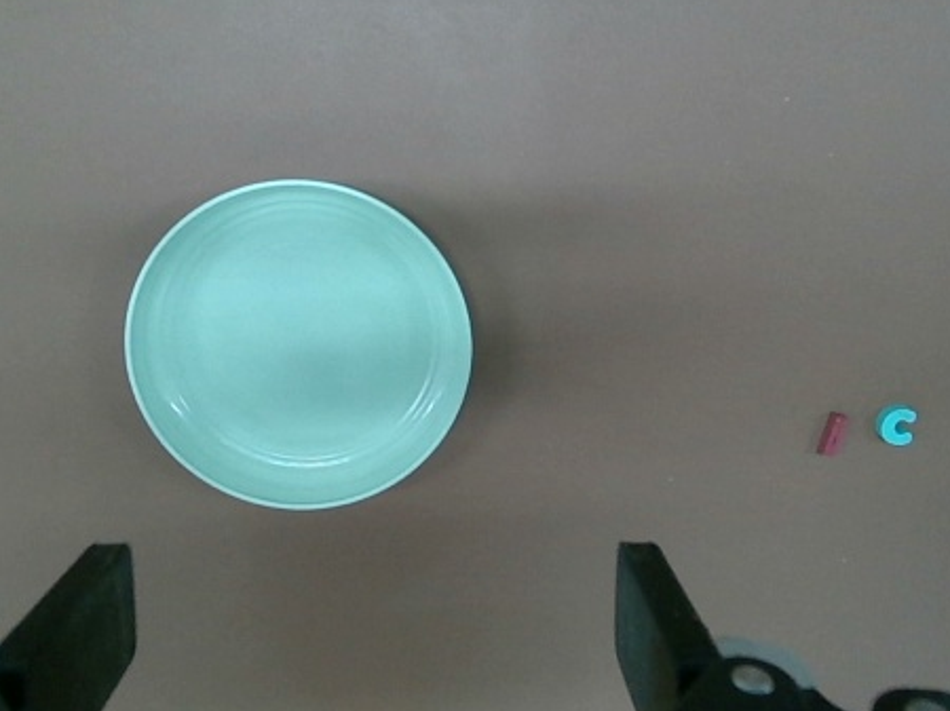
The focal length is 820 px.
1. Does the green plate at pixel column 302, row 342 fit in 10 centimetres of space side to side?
No
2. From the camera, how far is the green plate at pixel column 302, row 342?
Approximately 19.3 inches.
